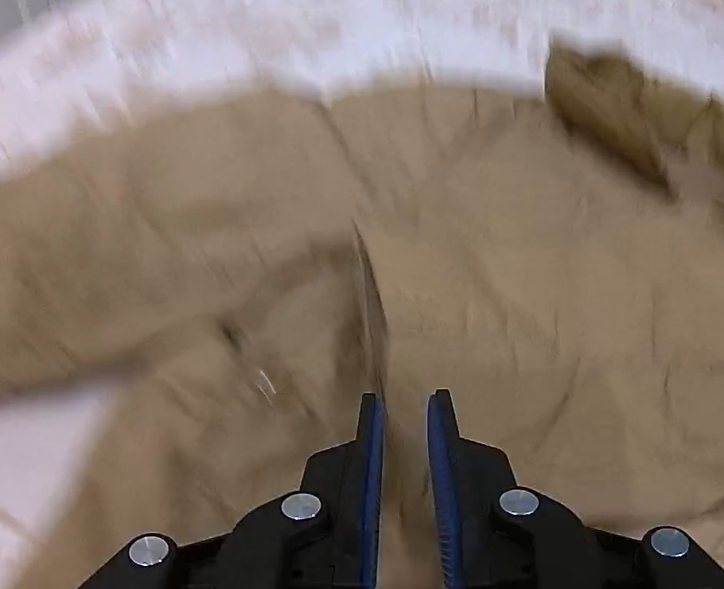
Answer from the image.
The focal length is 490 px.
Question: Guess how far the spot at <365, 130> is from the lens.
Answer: 273 mm

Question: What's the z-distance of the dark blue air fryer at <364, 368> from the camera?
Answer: no dark blue air fryer in this image

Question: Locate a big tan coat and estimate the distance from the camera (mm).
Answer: <595, 327>, 205 mm

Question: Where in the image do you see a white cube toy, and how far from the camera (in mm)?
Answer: white cube toy not found

